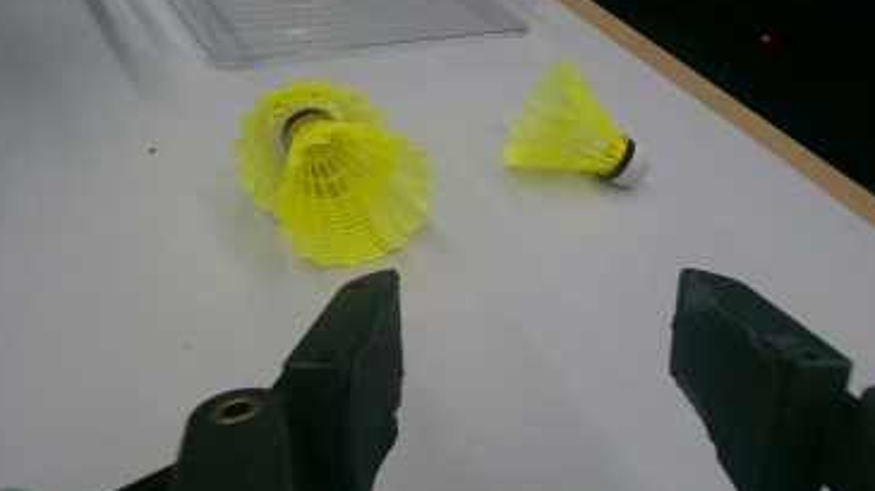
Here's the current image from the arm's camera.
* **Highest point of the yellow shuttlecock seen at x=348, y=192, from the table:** 44 mm.
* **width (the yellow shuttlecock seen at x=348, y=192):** 61 mm.
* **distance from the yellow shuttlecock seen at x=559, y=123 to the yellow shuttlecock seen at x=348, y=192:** 114 mm.
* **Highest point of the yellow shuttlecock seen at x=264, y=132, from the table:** 49 mm.
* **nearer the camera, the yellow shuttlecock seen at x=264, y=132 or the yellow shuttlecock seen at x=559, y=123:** The yellow shuttlecock seen at x=264, y=132.
